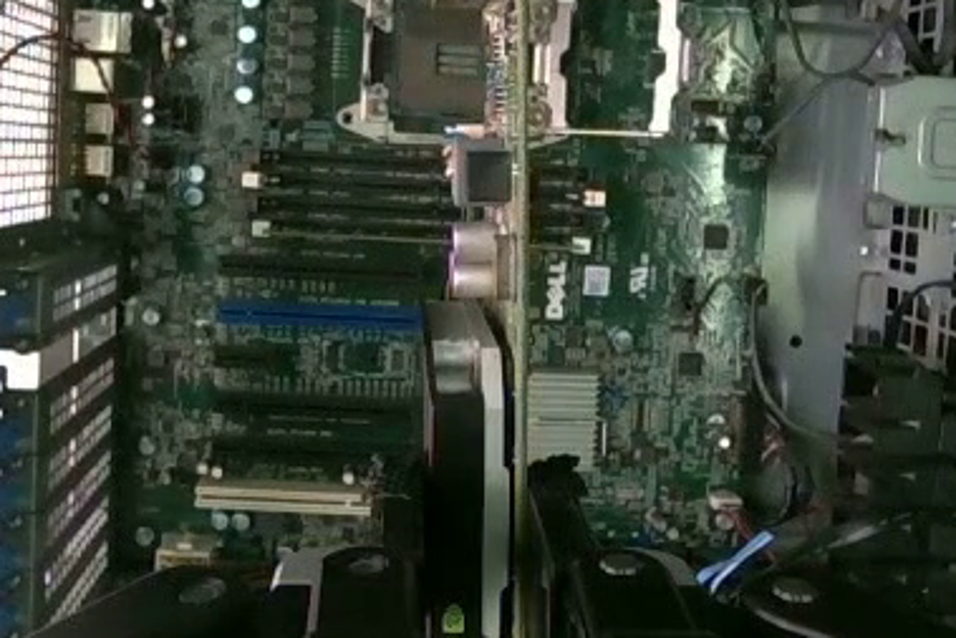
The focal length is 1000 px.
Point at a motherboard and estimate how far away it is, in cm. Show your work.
Position in the image: (286, 109)
Edges: (90, 198), (760, 234)
Size in the image = sqrt((760 - 90)^2 + (234 - 198)^2) = 671 px
Physical size: about 30.0 cm
Distance = focal length * physical size / size in the image = 1000 * 30.0 / 671 = 44.7 cm
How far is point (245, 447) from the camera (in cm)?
44.6
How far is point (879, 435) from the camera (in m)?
0.392
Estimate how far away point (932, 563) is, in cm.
37.7
